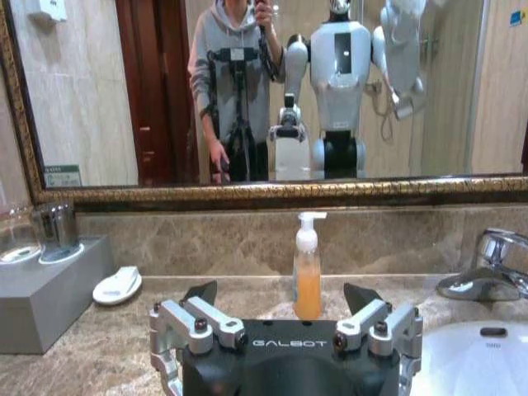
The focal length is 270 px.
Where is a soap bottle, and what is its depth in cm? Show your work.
Location: (307, 268)
Endpoints: (294, 264), (319, 266)
Size in pixels = √((319 - 294)² + (266 - 264)²) = 25 px
Physical size ≈ 4.0 cm
Distance from the camera = focal length × physical size / size in pixels = 270 × 4.0 / 25 = 43.2 cm
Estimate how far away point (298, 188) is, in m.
0.491
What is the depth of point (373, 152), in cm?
219.9
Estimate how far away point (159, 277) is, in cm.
53.4
